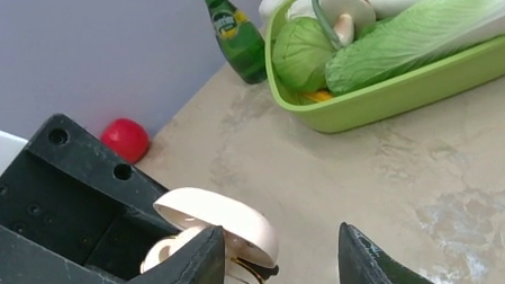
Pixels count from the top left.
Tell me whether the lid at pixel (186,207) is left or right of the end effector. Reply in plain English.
Pretty sure it's left.
